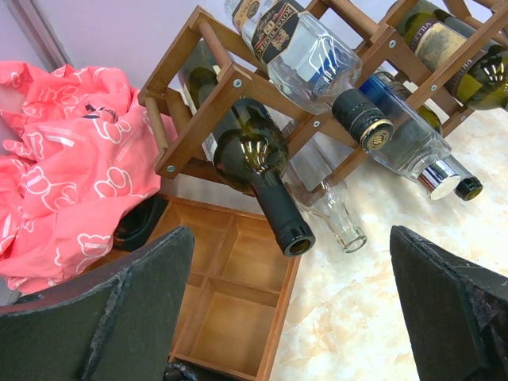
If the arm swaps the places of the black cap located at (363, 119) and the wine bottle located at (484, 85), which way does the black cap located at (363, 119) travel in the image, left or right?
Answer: Right.
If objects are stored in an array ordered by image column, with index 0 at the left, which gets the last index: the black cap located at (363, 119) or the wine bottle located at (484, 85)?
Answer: The wine bottle.
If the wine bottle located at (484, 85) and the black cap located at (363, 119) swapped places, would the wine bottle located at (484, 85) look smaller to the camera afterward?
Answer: No.
